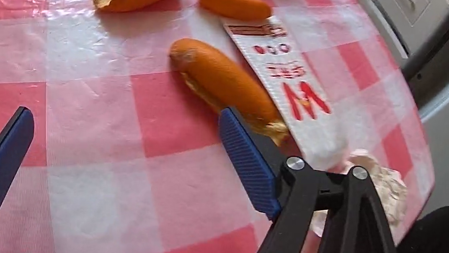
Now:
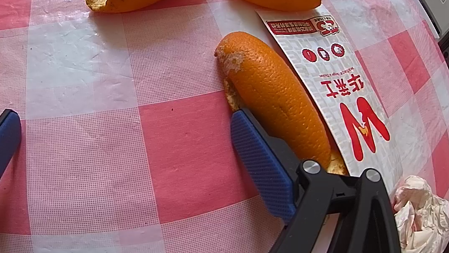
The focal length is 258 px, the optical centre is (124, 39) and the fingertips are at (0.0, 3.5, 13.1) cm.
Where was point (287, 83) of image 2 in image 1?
[235, 68]
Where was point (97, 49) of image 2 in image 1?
[100, 36]
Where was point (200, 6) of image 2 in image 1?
[177, 12]
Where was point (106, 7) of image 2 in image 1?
[108, 7]
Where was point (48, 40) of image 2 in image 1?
[63, 27]
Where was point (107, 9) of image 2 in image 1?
[109, 8]
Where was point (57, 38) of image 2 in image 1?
[70, 27]
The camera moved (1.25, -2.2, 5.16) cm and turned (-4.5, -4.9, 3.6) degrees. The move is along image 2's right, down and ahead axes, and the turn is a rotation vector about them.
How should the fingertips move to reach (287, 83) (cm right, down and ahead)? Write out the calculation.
In image 1: (235, 68)
Lens distortion: too large to triangulate
Estimated depth ≈ 9.6 cm
Right of the camera ≈ 7.1 cm
Down from the camera ≈ 2.0 cm
Offset = (right, down, depth) - fingertips = (7.1, 2.0, 9.6) - (0.0, 3.5, 13.1) = (7.1, -1.5, -3.5) cm
Would closing now pinch that exact spot? no
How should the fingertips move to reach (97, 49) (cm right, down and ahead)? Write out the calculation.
In image 1: (100, 36)
Lens distortion: small
With the camera's turn undone = (100, 36) rotated by (4.5, 4.9, -3.6) degrees = (121, 17)
Parallax in y = 17 - 49 = -32 px
Pixels from centre = 17 - 39 = -22 px
Depth = (focal length × move down - pixels from centre × move ahead) / parallax = (258 × (-2.2) - (-22) × 5.16) / (-32) = (-567.6 - (-113.52)) / (-32) = -454.08 / (-32) = 14.2 cm
Right of the camera = (x - centre x) × depth / focal length = (97 - 124) × 14.2 / 258 = -1.5 cm
Down from the camera = (y - centre y) × depth / focal length = (49 - 39) × 14.2 / 258 = 0.6 cm
Offset = (right, down, depth) - fingertips = (-1.5, 0.6, 14.2) - (0.0, 3.5, 13.1) = (-1.5, -2.9, 1.1) cm
Would closing now pinch that exact spot? no
